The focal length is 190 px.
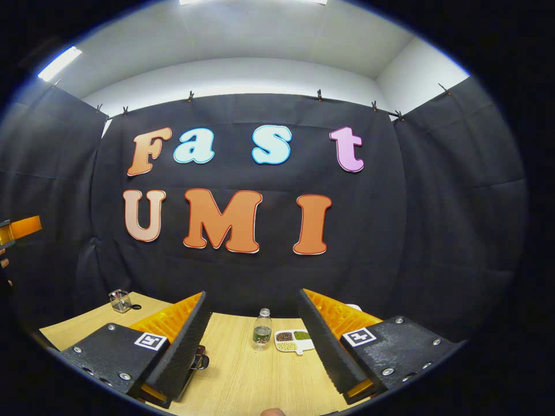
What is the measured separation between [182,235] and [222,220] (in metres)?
0.215

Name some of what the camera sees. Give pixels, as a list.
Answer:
- wooden table [249, 375]
- strip light [60, 63]

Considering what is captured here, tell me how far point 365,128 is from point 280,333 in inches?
49.08

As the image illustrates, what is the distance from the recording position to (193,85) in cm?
95.9

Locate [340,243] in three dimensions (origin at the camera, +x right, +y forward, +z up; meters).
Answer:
(0.308, 0.847, -0.191)

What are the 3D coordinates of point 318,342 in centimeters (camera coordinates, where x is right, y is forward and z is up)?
(2.8, 7.8, -8.7)

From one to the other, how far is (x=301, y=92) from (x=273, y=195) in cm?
84.8

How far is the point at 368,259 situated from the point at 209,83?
1605mm

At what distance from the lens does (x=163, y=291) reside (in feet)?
2.439

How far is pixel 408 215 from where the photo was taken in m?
0.853

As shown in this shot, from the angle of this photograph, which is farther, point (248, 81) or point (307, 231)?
point (248, 81)

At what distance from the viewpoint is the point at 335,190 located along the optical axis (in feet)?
2.852

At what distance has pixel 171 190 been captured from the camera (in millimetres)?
791

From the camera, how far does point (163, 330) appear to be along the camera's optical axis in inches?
2.50

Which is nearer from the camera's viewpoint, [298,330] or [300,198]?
[298,330]

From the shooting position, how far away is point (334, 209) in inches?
33.91

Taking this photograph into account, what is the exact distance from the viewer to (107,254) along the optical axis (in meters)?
0.693

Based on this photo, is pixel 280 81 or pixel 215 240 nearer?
pixel 215 240
